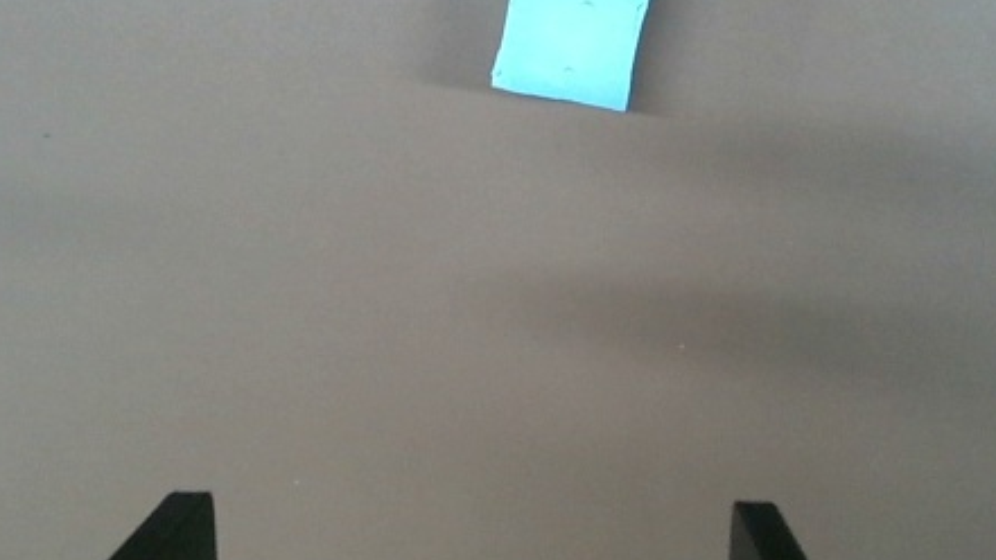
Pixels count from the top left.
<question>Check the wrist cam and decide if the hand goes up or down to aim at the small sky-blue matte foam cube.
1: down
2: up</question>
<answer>2</answer>
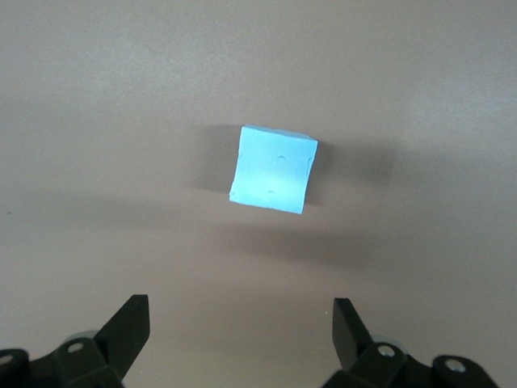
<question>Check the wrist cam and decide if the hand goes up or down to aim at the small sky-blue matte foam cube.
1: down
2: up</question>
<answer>2</answer>
